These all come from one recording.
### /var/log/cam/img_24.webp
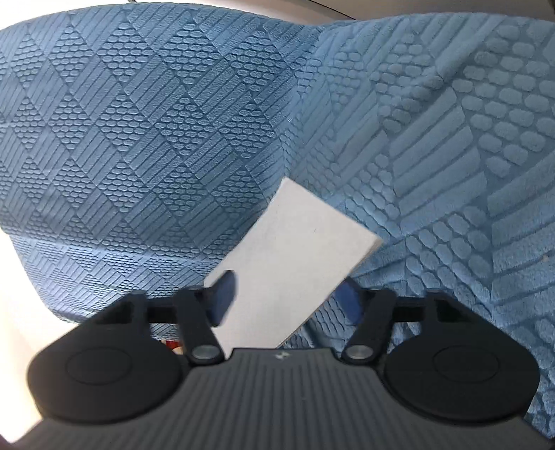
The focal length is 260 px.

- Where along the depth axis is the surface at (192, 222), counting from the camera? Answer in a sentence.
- Measured from the camera, the surface at (192, 222) is 36.5 cm away.
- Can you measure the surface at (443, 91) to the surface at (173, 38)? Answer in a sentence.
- A string stretched from the surface at (443, 91) to the surface at (173, 38) would measure 27.9 cm.
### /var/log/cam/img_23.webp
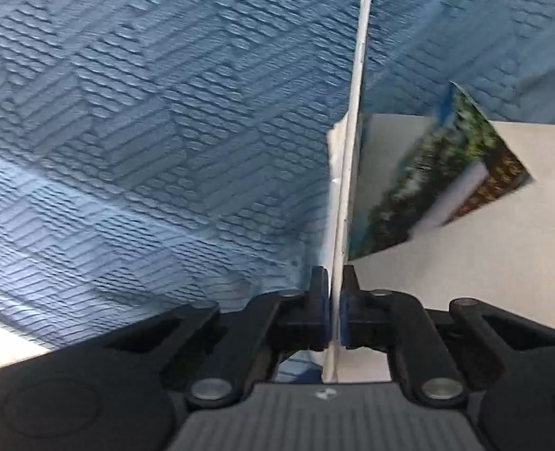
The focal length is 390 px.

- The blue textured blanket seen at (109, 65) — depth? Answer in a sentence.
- The estimated depth of the blue textured blanket seen at (109, 65) from the camera is 27.1 cm.
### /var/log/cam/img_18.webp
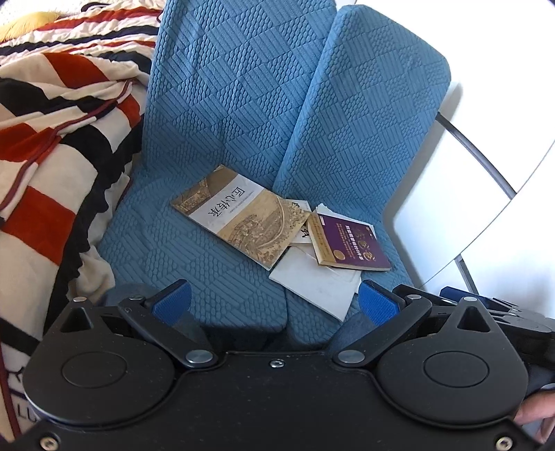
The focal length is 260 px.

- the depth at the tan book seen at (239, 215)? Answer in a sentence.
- The depth of the tan book seen at (239, 215) is 57.8 cm.
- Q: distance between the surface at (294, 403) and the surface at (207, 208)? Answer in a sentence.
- The distance of the surface at (294, 403) from the surface at (207, 208) is about 54.6 cm.
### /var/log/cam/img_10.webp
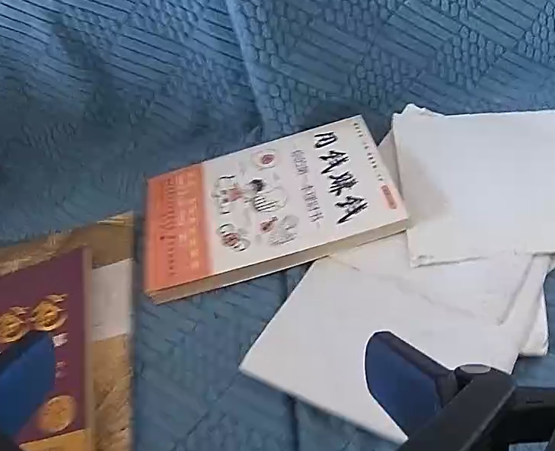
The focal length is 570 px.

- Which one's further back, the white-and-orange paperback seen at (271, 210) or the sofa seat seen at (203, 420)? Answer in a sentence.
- Between the white-and-orange paperback seen at (271, 210) and the sofa seat seen at (203, 420), the one lying at greater depth is the white-and-orange paperback.
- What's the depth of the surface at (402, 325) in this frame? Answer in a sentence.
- The photo places the surface at (402, 325) at a depth of 38.0 cm.
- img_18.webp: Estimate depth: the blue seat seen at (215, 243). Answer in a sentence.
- The camera sees the blue seat seen at (215, 243) at a depth of 51.2 cm.
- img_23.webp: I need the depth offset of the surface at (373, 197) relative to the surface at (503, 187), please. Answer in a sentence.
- Behind the surface at (503, 187), at a greater camera distance, sits the surface at (373, 197), by 9.8 cm.
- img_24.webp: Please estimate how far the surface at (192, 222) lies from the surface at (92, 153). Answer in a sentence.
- The actual distance between the surface at (192, 222) and the surface at (92, 153) is close to 17.7 cm.
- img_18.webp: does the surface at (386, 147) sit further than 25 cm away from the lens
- Yes
